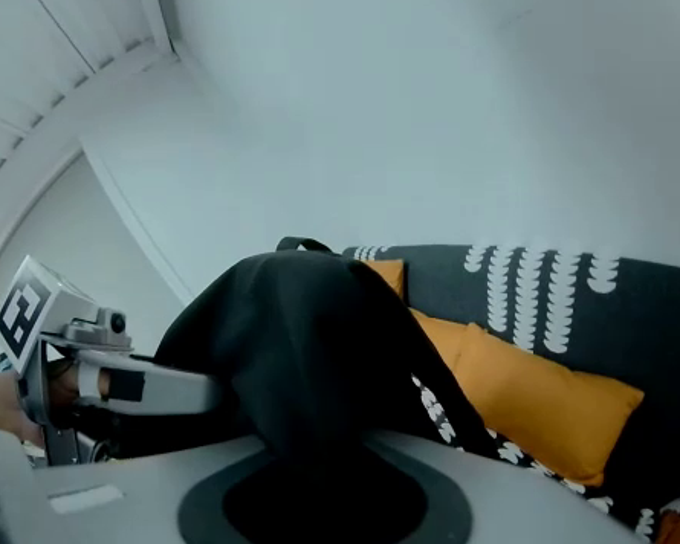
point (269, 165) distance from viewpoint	123.2 cm
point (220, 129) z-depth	139.6 cm
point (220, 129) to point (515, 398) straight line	196.1 cm
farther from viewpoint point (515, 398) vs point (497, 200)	point (497, 200)
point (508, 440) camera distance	30.5 cm
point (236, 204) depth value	148.0 cm
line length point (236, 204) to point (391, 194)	120.0 cm
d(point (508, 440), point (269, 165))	146.5 cm
